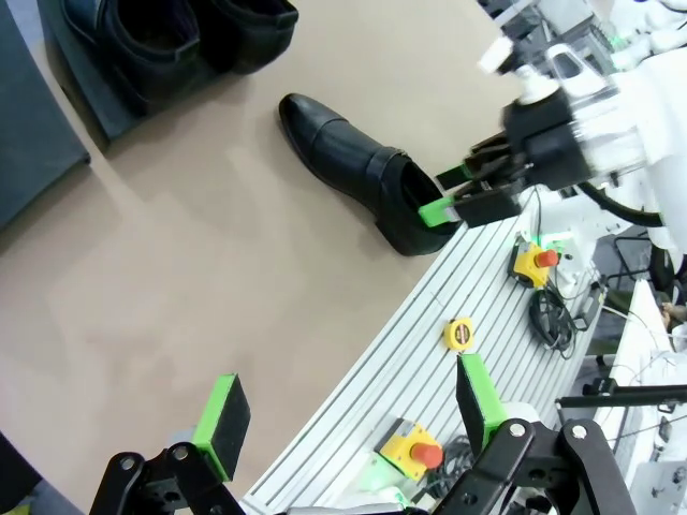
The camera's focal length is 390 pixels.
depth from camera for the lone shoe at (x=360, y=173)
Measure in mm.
446 mm.
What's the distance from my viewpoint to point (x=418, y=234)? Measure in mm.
458 mm.
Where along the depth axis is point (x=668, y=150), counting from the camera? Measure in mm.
240 mm.
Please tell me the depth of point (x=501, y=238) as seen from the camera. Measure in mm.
834 mm.
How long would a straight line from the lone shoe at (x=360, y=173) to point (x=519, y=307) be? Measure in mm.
576 mm.
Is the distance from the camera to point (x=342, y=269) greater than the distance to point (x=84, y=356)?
Yes.
